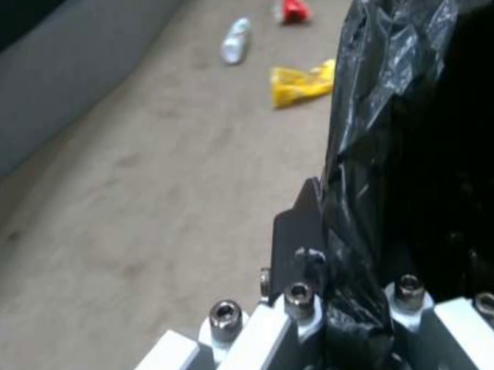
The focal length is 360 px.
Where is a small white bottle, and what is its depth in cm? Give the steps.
Location: (234, 47)
Endpoints: (228, 63), (244, 17)
Apparent size = √((244 − 228)² + (63 − 17)²) = 49 px
True size ≈ 12.4 cm
Distance from the camera = focal length × true size ÷ apparent size = 360 × 12.4 ÷ 49 = 91.1 cm
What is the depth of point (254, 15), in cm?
107.1
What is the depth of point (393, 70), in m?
0.108
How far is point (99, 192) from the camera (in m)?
0.669
